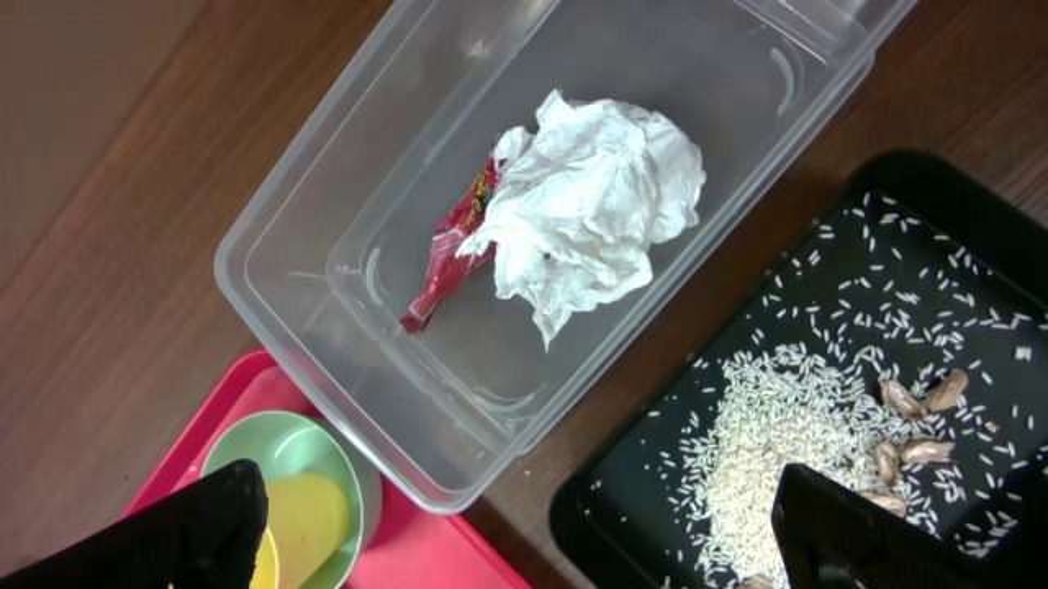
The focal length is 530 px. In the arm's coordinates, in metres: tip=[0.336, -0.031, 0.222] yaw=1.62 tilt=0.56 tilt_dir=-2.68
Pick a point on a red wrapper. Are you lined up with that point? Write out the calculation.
Red wrapper: at (449, 270)
Spot straight below the gripper: (615, 381)
Gap right in the picture ≈ -0.100 m
Gap up in the picture ≈ 0.067 m
Picture right, in the arm's axes = (cos(yaw), sin(yaw)) = (cos(1.62), sin(1.62)) = (-0.049, 0.999)
Picture up, in the arm's axes = (-sin(yaw), cos(yaw)) = (-0.999, -0.049)
Move = gap right × picture right + gap up × picture up = -0.100 × (-0.049, 0.999) + 0.067 × (-0.999, -0.049) = (-0.062, -0.103) m
New position = tip + move = (0.336, -0.031) + (-0.062, -0.103) = (0.274, -0.134) m
Distance to move = √((-0.062)² + (-0.103)²) = 0.120 m
Lined up (within 0.02 m)? 0.120 ≥ 0.02, so no
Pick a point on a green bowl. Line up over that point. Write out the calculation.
Green bowl: at (279, 439)
Spot straight below the gripper: (615, 381)
Gap right in the picture ≈ -0.213 m
Gap up in the picture ≈ -0.041 m
Picture right, in the arm's axes = (cos(yaw), sin(yaw)) = (cos(1.62), sin(1.62)) = (-0.049, 0.999)
Picture up, in the arm's axes = (-sin(yaw), cos(yaw)) = (-0.999, -0.049)
Move = gap right × picture right + gap up × picture up = -0.213 × (-0.049, 0.999) + (-0.041) × (-0.999, -0.049) = (0.051, -0.211) m
New position = tip + move = (0.336, -0.031) + (0.051, -0.211) = (0.387, -0.242) m
Distance to move = √(0.051² + (-0.211)²) = 0.217 m
Lined up before the move (within 0.02 m)? 0.217 ≥ 0.02, so no
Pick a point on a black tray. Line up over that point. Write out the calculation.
Black tray: at (619, 537)
Spot straight below the gripper: (615, 381)
Gap right in the picture ≈ 0.002 m
Gap up in the picture ≈ -0.091 m
Picture right, in the arm's axes = (cos(yaw), sin(yaw)) = (cos(1.62), sin(1.62)) = (-0.049, 0.999)
Picture up, in the arm's axes = (-sin(yaw), cos(yaw)) = (-0.999, -0.049)
Move = gap right × picture right + gap up × picture up = 0.002 × (-0.049, 0.999) + (-0.091) × (-0.999, -0.049) = (0.091, 0.006) m
New position = tip + move = (0.336, -0.031) + (0.091, 0.006) = (0.427, -0.025) m
Distance to move = √(0.091² + 0.006²) = 0.091 m
Lined up before the move (within 0.02 m)? 0.091 ≥ 0.02, so no
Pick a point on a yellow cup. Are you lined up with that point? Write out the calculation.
Yellow cup: at (307, 529)
Spot straight below the gripper: (615, 381)
Gap right in the picture ≈ -0.168 m
Gap up in the picture ≈ -0.082 m
Picture right, in the arm's axes = (cos(yaw), sin(yaw)) = (cos(1.62), sin(1.62)) = (-0.049, 0.999)
Picture up, in the arm's axes = (-sin(yaw), cos(yaw)) = (-0.999, -0.049)
Move = gap right × picture right + gap up × picture up = -0.168 × (-0.049, 0.999) + (-0.082) × (-0.999, -0.049) = (0.090, -0.164) m
New position = tip + move = (0.336, -0.031) + (0.090, -0.164) = (0.426, -0.195) m
Distance to move = √(0.090² + (-0.164)²) = 0.187 m
Lined up (within 0.02 m)? 0.187 ≥ 0.02, so no
